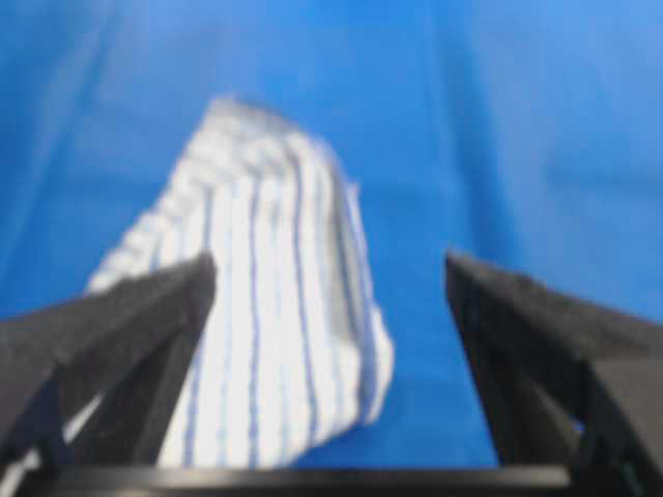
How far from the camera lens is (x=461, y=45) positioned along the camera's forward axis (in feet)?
2.008

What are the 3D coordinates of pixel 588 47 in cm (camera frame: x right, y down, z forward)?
(25.3, -18.5, 61.8)

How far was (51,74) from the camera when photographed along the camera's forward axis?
0.544m

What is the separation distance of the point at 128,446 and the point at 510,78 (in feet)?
1.742

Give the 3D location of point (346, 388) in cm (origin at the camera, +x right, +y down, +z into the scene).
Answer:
(1.5, 8.0, 36.2)

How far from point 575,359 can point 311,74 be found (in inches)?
20.10

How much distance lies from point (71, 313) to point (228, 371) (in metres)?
0.251

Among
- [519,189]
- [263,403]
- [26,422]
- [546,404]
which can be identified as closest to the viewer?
[26,422]

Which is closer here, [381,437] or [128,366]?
[128,366]

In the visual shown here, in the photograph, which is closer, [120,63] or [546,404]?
[546,404]

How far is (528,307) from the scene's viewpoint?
0.379 feet

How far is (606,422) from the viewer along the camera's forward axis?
0.087m

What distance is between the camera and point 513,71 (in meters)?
0.586

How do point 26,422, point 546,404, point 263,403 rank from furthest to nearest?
point 263,403, point 546,404, point 26,422

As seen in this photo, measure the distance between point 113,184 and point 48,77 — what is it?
0.141 metres

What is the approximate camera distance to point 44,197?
1.490 ft

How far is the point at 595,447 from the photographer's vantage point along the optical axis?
8.8 cm

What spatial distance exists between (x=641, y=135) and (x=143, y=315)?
1.704 feet

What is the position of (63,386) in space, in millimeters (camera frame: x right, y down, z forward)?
(-36, 20, 92)

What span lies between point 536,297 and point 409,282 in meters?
0.302

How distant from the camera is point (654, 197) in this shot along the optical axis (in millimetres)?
486

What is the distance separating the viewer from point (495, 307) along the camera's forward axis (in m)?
0.125

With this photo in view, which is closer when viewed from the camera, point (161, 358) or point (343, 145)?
point (161, 358)
